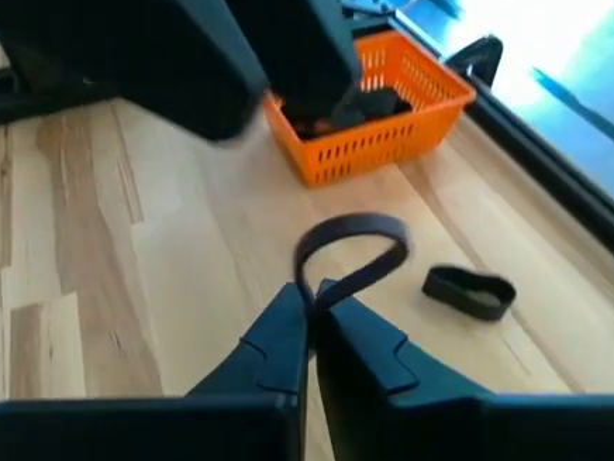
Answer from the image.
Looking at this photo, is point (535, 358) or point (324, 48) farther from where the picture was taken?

Point (535, 358).

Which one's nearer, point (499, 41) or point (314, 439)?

Point (314, 439).

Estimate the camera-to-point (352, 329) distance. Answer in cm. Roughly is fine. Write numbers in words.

Eight centimetres.

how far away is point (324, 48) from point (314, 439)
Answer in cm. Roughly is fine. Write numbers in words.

Twenty-three centimetres.

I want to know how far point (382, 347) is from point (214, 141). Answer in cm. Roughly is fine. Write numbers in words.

Four centimetres.

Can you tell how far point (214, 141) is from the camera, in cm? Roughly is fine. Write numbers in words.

Six centimetres.

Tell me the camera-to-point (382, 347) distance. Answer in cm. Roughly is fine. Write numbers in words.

Seven centimetres.

